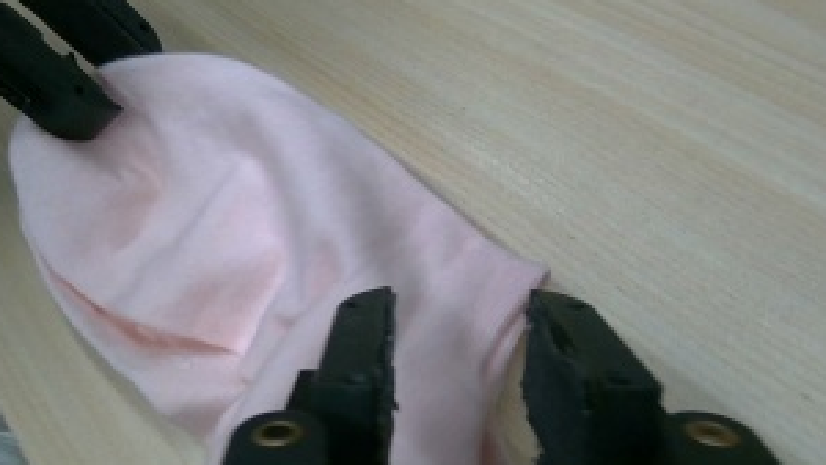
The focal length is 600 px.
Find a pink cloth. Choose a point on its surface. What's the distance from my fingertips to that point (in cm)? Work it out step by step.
Where the fingertips would meet: at (456, 348), depth: about 11.2 cm
Pink cloth: at (213, 221), depth: about 16.9 cm
Ahead = object depth - fingertip depth = 16.9 - 11.2 = 5.7 cm
Right of the fingertips: about -6.4 cm
Down from the fingertips: about -3.2 cm
Distance = sqrt(ahead^2 + right^2 + down^2) = sqrt(5.7^2 + (-6.4)^2 + (-3.2)^2) = 9.1 cm
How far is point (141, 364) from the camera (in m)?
0.17
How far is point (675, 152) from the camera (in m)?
0.16
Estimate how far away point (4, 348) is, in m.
0.20
